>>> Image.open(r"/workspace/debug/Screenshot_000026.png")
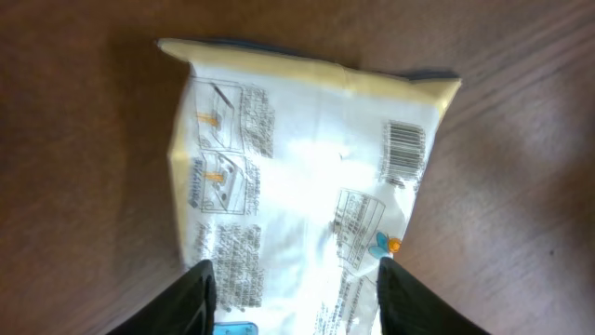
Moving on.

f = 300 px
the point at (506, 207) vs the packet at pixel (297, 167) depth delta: 79 mm
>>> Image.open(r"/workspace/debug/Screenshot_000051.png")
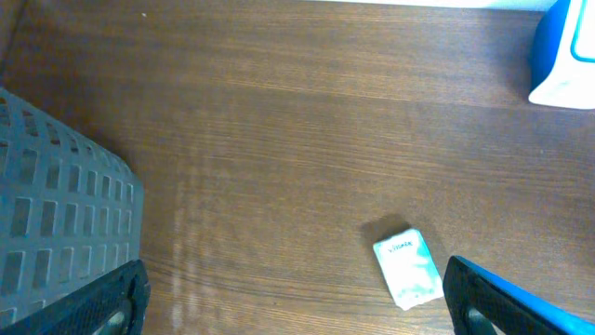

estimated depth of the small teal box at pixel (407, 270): 332 mm
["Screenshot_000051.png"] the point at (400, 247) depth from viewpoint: 339 mm
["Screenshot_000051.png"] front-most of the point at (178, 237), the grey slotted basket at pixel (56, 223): the grey slotted basket at pixel (56, 223)
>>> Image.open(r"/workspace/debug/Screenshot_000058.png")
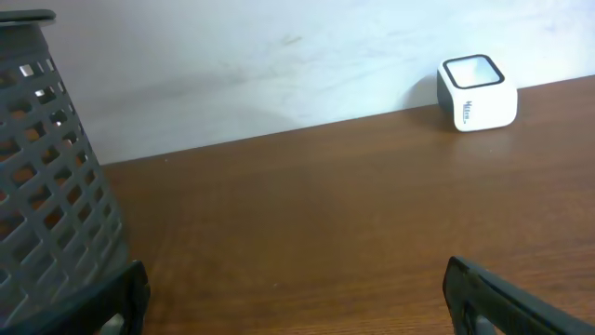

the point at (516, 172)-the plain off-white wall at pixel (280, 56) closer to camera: the point at (516, 172)
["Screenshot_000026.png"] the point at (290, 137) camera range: 121 mm
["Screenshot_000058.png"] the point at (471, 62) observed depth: 501 mm
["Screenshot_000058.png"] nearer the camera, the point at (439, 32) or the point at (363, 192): the point at (363, 192)
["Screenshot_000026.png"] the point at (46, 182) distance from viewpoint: 157 mm
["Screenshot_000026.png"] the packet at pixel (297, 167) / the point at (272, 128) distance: 20 mm
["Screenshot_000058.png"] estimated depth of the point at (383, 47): 547 mm
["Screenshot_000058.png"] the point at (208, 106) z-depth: 620 mm
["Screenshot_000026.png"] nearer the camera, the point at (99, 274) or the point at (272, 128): the point at (272, 128)
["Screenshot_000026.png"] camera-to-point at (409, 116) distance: 130 mm
